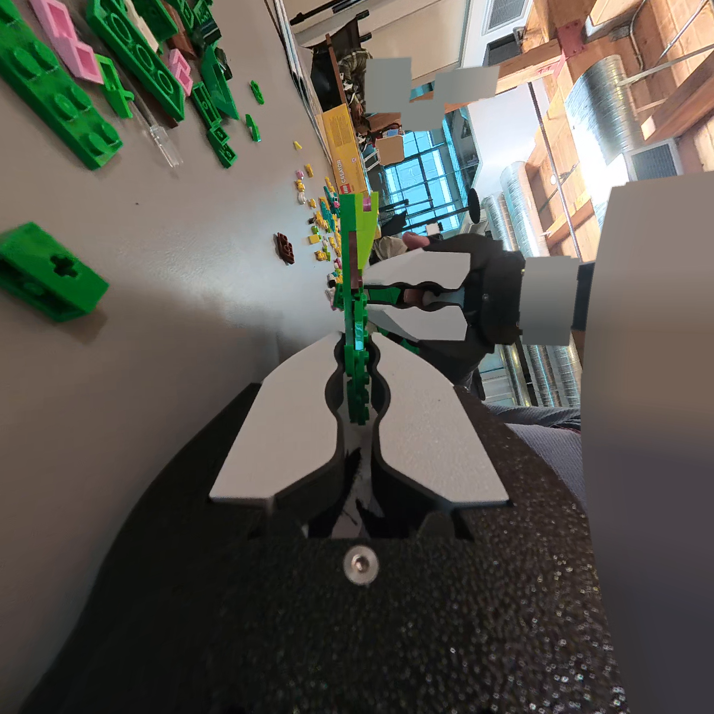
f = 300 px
Depth reading at point (x=645, y=50)?
Options: 11.7 inches | 51.5 inches | 108.0 inches | 24.6 inches
Answer: 108.0 inches
Depth reading at point (x=57, y=363)?
Options: 4.7 inches | 2.5 inches
Answer: 2.5 inches
Depth reading at point (x=203, y=384)?
Options: 6.3 inches | 1.7 inches | 2.6 inches | 4.1 inches
Answer: 4.1 inches
Depth reading at point (x=257, y=244)?
Options: 6.8 inches | 10.7 inches
Answer: 6.8 inches
Depth reading at point (x=547, y=668)?
Options: 2.7 inches | 1.6 inches | 8.3 inches | 4.8 inches
Answer: 1.6 inches
Depth reading at point (x=33, y=275)?
Options: 3.3 inches | 1.0 inches | 1.4 inches | 2.2 inches
Answer: 2.2 inches
what is distance of point (x=175, y=138) to the camera
Options: 4.8 inches | 9.6 inches
Answer: 4.8 inches
